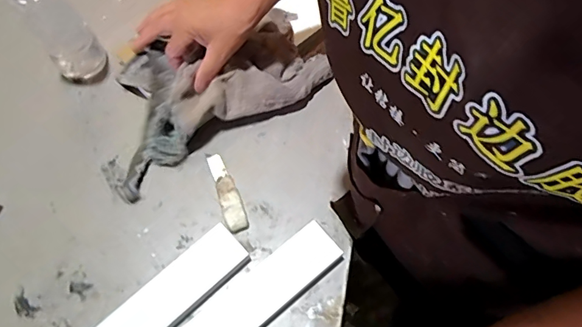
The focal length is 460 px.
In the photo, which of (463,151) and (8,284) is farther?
(8,284)

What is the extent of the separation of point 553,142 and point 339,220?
34.6cm

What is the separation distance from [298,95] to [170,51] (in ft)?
0.533

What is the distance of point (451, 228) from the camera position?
416mm

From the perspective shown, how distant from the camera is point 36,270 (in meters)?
0.502

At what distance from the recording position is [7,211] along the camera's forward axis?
0.534m

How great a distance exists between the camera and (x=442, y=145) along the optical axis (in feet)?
0.810

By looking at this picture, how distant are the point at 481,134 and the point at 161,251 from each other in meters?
0.394

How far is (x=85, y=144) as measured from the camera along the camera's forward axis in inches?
22.68

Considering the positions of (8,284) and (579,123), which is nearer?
(579,123)

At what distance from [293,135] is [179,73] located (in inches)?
6.18

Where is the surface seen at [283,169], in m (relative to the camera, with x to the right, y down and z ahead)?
(-0.009, 0.008, 0.560)

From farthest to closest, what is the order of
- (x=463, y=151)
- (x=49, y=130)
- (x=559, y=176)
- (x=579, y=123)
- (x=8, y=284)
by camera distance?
(x=49, y=130), (x=8, y=284), (x=463, y=151), (x=559, y=176), (x=579, y=123)

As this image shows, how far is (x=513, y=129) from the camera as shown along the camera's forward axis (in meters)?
0.201

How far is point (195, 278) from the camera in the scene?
0.483 metres

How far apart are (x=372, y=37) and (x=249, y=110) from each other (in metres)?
0.319

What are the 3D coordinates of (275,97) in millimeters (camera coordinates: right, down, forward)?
(-19, -81, 563)

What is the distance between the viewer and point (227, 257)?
49.4cm

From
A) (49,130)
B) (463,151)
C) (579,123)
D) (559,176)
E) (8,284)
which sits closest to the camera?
(579,123)

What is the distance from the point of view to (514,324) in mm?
350

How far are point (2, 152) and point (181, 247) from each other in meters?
0.260

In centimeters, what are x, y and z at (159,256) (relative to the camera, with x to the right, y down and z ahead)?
(-14.5, 10.3, 51.1)

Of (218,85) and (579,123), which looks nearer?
(579,123)
